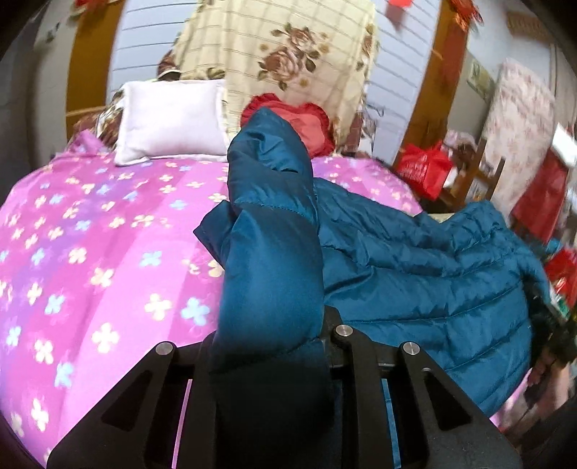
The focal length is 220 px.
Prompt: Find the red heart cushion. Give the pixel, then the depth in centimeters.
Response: 314,123, 99.4cm

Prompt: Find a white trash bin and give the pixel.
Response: I'd need a view that shows the white trash bin, and this one doesn't.

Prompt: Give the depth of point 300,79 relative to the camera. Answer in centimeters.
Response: 87.2cm.

